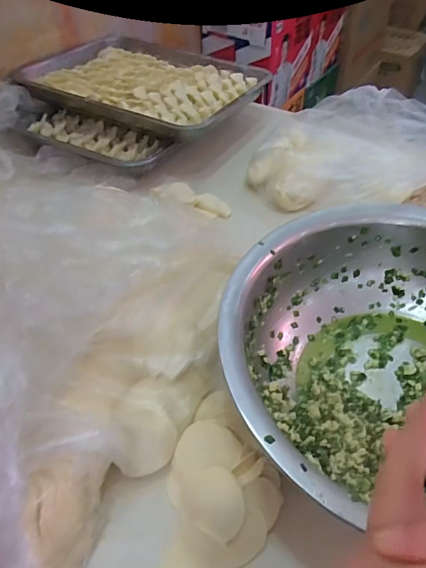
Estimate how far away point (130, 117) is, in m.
0.785
